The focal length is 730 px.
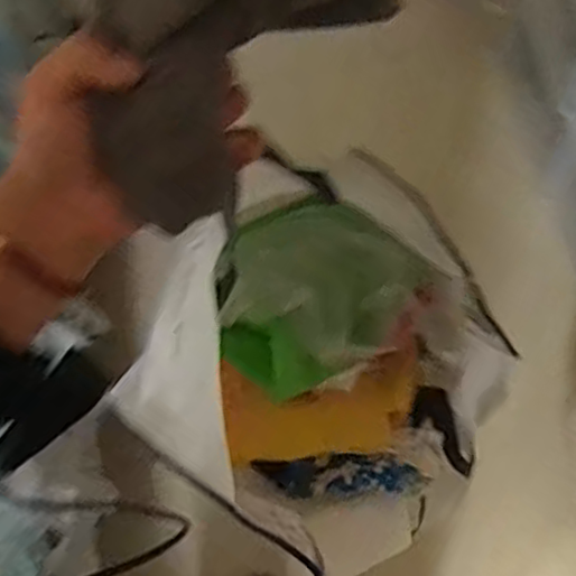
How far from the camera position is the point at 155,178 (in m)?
0.35

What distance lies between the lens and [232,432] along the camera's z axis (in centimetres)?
73.4

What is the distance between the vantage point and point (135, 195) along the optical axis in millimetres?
354

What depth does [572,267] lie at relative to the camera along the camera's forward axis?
128.9 centimetres

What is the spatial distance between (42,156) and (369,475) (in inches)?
19.03

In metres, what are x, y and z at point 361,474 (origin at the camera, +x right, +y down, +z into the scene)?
(0.073, 0.181, 0.719)

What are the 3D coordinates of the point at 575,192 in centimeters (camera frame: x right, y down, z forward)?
(51.4, -17.1, 124.3)

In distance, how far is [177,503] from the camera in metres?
1.05

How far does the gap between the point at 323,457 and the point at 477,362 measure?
193 mm

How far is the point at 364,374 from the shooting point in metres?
0.77

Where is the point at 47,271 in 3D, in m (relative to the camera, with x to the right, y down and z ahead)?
(-0.115, -0.009, 0.367)

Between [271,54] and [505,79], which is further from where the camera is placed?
[505,79]

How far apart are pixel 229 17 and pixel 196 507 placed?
2.840ft

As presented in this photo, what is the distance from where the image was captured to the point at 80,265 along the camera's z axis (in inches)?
14.65

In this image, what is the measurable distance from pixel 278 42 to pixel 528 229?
0.58m

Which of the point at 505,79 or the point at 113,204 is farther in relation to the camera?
the point at 505,79

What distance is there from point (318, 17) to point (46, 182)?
0.15 m

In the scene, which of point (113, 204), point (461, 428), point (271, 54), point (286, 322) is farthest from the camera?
point (271, 54)

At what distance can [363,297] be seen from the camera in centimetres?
74.3

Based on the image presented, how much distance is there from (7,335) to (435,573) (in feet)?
3.53

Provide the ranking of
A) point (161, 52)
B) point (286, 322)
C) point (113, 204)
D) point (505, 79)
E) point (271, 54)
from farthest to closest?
point (505, 79)
point (271, 54)
point (286, 322)
point (113, 204)
point (161, 52)

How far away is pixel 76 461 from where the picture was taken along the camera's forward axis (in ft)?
3.70

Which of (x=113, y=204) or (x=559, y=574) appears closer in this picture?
(x=113, y=204)
